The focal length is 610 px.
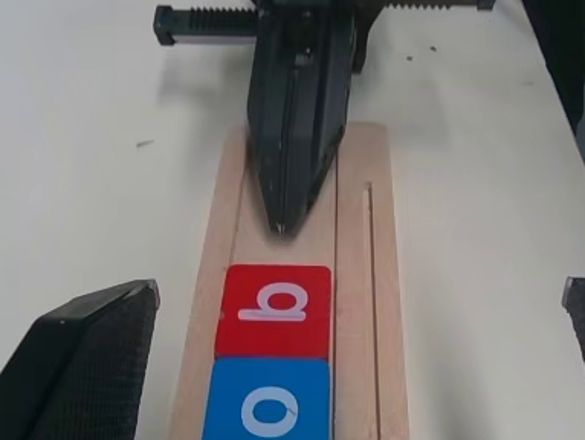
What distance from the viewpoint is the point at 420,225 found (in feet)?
0.65

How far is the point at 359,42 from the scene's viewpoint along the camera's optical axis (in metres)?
0.22

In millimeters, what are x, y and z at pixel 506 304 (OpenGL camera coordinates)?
(64, -25, -176)

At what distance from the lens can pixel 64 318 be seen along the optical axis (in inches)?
3.07

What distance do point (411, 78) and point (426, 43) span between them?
2.7 cm

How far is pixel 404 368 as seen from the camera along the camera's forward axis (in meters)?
0.16

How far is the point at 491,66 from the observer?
0.25 metres

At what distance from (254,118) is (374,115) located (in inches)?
2.49

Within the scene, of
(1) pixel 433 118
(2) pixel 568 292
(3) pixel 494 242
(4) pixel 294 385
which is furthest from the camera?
(1) pixel 433 118

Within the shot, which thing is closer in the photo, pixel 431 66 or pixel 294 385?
pixel 294 385

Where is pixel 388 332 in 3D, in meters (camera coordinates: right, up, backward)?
(0.027, -0.032, -0.167)

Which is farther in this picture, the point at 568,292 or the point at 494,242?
the point at 494,242

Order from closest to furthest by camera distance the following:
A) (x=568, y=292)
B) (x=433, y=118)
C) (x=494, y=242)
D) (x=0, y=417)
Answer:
1. (x=0, y=417)
2. (x=568, y=292)
3. (x=494, y=242)
4. (x=433, y=118)

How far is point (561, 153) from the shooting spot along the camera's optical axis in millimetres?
217

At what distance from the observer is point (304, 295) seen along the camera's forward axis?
16.9 centimetres

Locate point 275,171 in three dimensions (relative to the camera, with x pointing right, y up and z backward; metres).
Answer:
(-0.005, 0.014, -0.186)

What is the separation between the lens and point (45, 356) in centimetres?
7.1

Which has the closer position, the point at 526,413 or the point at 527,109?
the point at 526,413

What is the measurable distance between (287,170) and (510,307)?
7.8 centimetres

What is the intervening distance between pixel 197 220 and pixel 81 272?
0.04m

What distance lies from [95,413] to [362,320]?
104 millimetres

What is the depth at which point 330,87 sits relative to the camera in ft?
0.63

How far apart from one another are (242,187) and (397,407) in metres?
0.10
